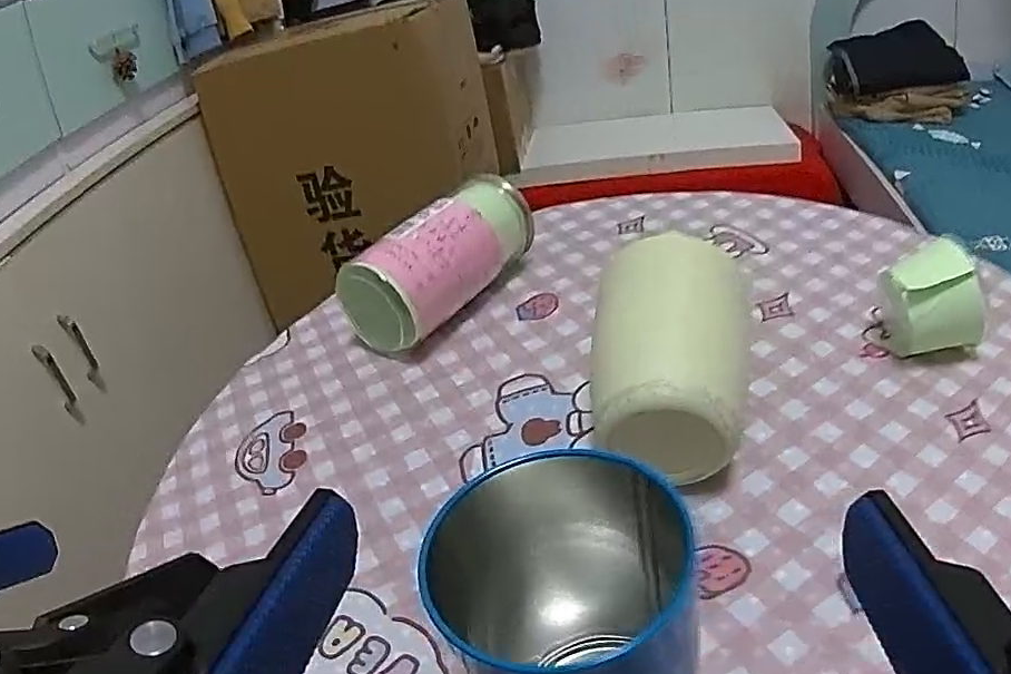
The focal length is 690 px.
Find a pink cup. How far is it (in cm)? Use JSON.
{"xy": [434, 279], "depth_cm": 41.0}
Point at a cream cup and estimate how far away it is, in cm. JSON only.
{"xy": [670, 359], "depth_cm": 28.3}
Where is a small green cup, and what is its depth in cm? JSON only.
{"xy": [932, 298], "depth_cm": 32.9}
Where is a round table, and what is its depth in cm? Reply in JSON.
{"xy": [991, 518], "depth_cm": 26.0}
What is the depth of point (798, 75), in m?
1.68
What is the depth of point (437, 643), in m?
0.25
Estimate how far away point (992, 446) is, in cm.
29.5
